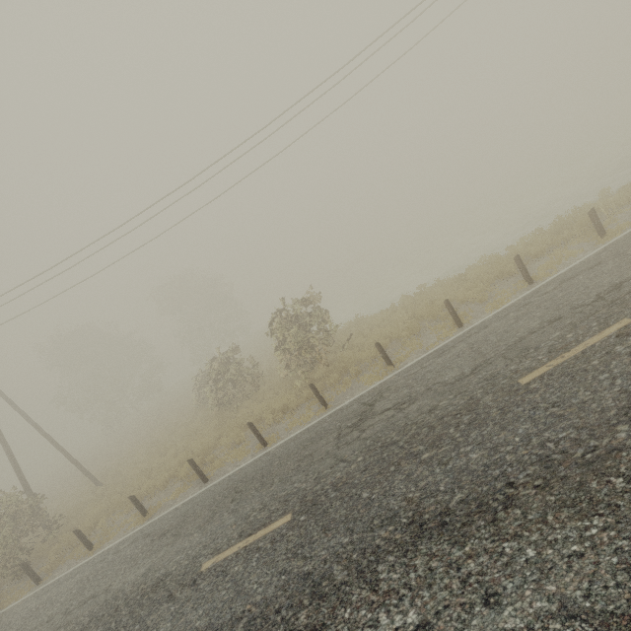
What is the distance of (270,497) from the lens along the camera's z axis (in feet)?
24.3

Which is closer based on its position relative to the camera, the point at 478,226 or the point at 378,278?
the point at 478,226

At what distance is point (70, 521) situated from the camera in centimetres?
1644

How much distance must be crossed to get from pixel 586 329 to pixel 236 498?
353 inches

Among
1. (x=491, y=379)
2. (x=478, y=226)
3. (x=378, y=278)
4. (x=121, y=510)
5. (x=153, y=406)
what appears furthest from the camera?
(x=153, y=406)

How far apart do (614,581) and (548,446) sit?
5.64ft

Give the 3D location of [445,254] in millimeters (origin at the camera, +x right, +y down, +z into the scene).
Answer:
(9824, -4594, 23906)

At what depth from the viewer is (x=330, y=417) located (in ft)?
31.1

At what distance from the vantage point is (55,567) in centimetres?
1223

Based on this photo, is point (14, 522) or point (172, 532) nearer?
point (172, 532)

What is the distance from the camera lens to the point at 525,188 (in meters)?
30.0

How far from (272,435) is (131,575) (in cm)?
506

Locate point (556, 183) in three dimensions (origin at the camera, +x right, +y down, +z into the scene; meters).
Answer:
(17.76, -9.70, 23.25)

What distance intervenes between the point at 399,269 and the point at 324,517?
2682cm

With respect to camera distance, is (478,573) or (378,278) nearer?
(478,573)

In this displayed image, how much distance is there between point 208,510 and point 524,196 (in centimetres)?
3109

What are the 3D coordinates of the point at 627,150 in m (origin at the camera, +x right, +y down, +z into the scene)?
(19.24, -10.18, 19.45)

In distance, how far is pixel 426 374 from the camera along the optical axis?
27.4 ft

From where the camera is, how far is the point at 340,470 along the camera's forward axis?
6.74m

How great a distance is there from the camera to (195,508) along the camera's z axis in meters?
9.29

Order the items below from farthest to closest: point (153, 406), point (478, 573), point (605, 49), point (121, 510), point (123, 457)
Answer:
point (605, 49) → point (153, 406) → point (123, 457) → point (121, 510) → point (478, 573)
